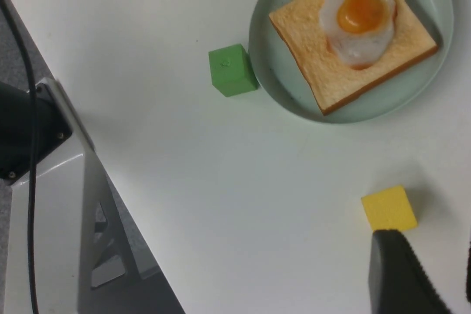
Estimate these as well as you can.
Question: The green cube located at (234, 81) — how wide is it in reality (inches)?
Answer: 1.5 inches.

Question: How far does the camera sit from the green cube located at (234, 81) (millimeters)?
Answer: 374 millimeters.

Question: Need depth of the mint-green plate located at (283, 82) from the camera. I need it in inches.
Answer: 15.4 inches.

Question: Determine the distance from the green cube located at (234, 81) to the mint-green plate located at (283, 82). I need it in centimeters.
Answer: 4.9 centimeters.

